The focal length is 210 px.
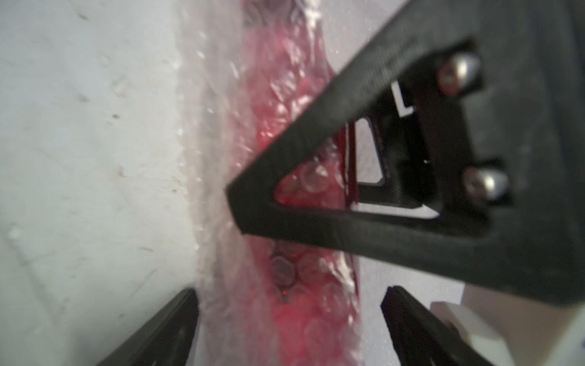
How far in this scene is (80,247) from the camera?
0.246ft

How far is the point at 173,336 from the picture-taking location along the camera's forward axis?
0.079 meters

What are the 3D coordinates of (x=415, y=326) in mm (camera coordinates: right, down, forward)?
(43, 47, 75)

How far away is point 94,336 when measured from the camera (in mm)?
78

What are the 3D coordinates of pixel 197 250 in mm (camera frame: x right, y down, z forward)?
(-45, 30, 99)

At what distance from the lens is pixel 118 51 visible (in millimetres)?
80

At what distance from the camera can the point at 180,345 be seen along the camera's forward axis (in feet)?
0.272

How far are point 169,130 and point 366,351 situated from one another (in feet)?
0.729

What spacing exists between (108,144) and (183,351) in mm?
82

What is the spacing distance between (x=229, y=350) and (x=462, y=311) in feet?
0.356

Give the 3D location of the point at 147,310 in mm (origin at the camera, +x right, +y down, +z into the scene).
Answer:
(-61, 50, 88)

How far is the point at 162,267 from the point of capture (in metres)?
0.091

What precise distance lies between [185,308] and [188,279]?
0.044ft

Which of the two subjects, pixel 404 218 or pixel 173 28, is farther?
pixel 173 28

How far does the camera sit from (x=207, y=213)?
0.333 ft

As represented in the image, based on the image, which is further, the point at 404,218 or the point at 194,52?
the point at 194,52

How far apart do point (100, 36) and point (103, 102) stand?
0.077ft

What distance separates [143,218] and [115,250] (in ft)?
0.046

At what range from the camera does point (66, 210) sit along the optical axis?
2.86 inches

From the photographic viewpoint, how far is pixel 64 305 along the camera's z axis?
0.073 m
